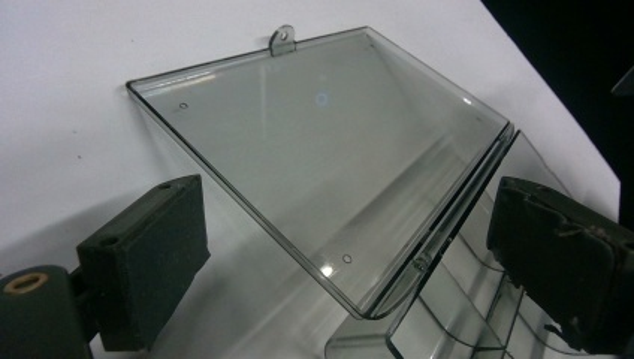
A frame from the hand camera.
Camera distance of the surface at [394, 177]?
Estimated at 19.4 cm.
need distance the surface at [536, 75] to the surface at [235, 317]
~48.0 cm
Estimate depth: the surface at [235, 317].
The surface at [235, 317] sits about 11.6 cm away.
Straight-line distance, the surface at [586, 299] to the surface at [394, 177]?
I get 13.6 cm.
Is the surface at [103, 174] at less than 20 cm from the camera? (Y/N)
Y
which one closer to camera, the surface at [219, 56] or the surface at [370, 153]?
It looks like the surface at [219, 56] is nearer.
